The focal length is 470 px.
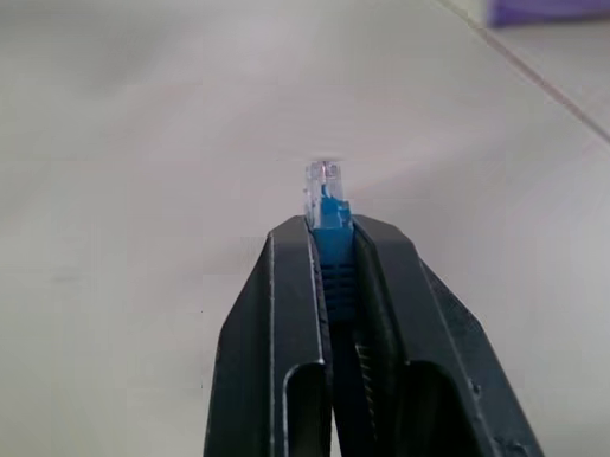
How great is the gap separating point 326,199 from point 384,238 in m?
0.017

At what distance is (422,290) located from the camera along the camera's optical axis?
0.069 meters

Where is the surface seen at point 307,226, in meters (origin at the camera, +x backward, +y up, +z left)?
(-0.088, 0.000, 0.000)

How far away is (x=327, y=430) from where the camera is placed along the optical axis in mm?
62

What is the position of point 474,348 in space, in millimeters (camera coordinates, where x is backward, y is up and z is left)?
(-64, -16, -22)

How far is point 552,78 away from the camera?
0.710 ft

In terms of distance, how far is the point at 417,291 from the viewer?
0.069m

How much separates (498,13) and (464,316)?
216 millimetres

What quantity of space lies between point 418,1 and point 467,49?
4.4 centimetres

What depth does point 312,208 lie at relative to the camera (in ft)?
0.303

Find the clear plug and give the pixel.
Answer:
(321, 186)

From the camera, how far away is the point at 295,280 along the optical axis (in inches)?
2.78

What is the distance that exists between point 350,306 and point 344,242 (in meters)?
0.012

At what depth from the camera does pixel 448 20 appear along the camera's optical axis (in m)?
0.240

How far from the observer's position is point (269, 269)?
0.240 ft

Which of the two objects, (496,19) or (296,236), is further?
(496,19)
